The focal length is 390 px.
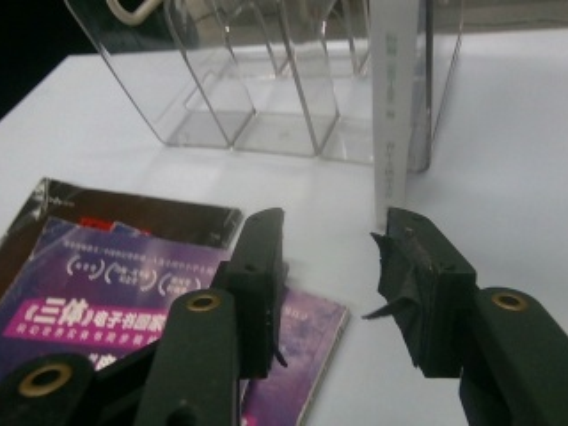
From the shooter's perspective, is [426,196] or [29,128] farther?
[29,128]

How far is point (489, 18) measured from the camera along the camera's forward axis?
1.42 m

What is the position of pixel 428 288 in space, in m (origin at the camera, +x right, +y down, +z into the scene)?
(0.029, 0.015, 0.075)

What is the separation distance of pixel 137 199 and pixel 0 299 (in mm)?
122

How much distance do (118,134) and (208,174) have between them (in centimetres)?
14.4

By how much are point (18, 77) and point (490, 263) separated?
150.3cm

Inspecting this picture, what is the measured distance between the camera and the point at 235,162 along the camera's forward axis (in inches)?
12.45

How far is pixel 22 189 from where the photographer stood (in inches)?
15.17

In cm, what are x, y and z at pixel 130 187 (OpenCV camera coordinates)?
(-13.1, -2.2, 33.7)

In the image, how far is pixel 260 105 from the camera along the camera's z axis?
0.35 meters

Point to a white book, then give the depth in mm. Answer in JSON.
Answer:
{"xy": [391, 114], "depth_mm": 167}

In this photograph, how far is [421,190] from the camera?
9.71 inches

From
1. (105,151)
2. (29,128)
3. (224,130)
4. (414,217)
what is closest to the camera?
(414,217)

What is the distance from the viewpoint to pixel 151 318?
22.7 centimetres

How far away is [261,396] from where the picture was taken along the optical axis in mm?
190

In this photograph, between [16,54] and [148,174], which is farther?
[16,54]

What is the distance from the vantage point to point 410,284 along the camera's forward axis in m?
0.08

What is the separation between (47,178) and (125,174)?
0.249 ft

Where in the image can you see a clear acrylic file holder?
[261,87]
